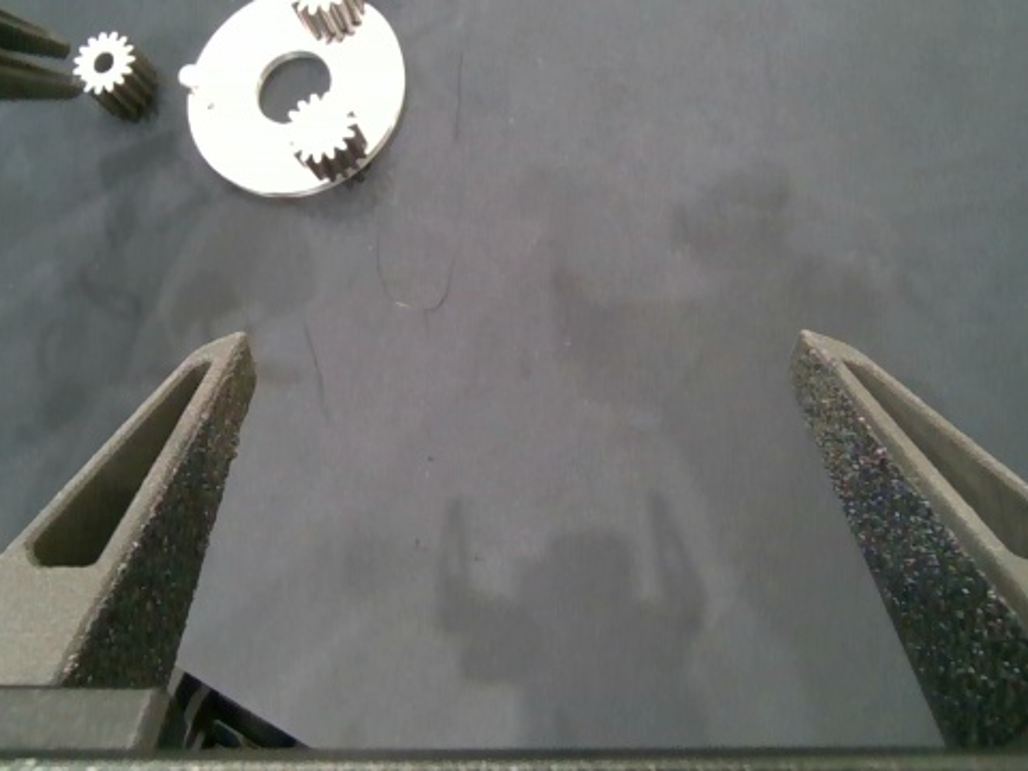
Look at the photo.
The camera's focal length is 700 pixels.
Horizontal centring requires the small gear at 326,135 to move toward the right.
The small gear at 326,135 is placed, relative to the smaller gear at 116,76, to the right in this shot.
